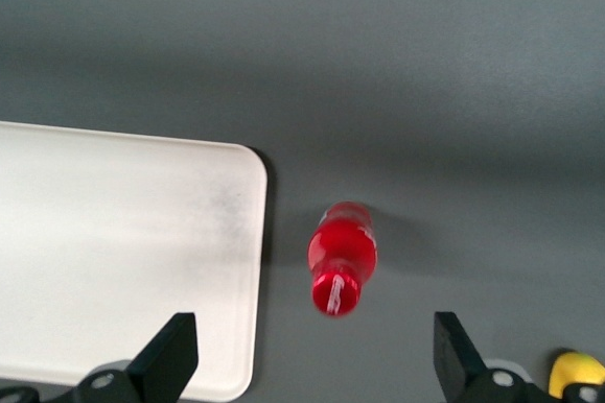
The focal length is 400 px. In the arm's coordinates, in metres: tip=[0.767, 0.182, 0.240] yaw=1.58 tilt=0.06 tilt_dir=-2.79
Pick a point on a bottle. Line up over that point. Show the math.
Bottle: at (342, 249)
Spot straight below the gripper: (322, 264)
Gap right in the image ≈ 0.011 m
Gap up in the image ≈ 0.003 m
Image right, in the arm's axes = (cos(yaw), sin(yaw)) = (cos(1.58), sin(1.58)) = (-0.009, 1.000)
Image up, in the arm's axes = (-sin(yaw), cos(yaw)) = (-1.000, -0.009)
Move = gap right × image right + gap up × image up = 0.011 × (-0.009, 1.000) + 0.003 × (-1.000, -0.009) = (-0.003, 0.011) m
Target = tip + move = (0.767, 0.182) + (-0.003, 0.011) = (0.764, 0.193) m
Distance to move = √((-0.003)² + 0.011²) = 0.011 m
Already lined up (within 0.02 m)? 0.011 < 0.02, so yes
